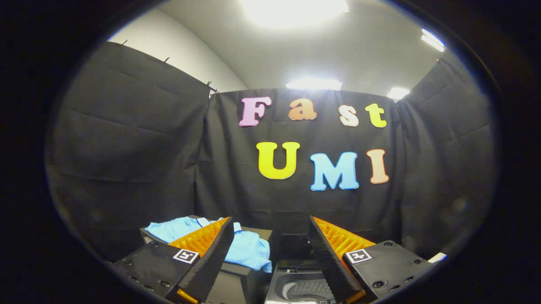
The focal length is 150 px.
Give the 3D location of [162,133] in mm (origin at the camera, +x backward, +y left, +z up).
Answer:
(-832, 735, 154)

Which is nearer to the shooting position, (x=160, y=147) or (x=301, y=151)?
(x=160, y=147)

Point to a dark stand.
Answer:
(233, 282)

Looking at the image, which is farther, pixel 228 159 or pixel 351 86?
pixel 351 86

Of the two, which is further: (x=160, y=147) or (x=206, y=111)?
(x=206, y=111)

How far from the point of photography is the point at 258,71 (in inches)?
91.19

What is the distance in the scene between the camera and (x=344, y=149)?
1027mm

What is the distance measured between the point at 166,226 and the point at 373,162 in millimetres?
1292

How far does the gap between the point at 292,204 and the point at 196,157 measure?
0.831 m

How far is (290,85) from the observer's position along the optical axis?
2443 mm

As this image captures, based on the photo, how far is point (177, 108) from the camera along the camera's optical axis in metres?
0.952

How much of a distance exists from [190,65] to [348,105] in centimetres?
179.6

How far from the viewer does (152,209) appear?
667 mm

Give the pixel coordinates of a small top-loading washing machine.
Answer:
(298, 291)

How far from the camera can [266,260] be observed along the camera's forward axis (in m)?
0.286

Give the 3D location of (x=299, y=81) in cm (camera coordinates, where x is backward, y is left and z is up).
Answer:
(-242.5, -51.6, 147.7)

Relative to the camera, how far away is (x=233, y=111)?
1253 mm

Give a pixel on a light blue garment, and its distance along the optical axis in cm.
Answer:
[247, 248], 32.5 cm

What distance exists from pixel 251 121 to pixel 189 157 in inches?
23.49

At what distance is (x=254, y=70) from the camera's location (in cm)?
228.0
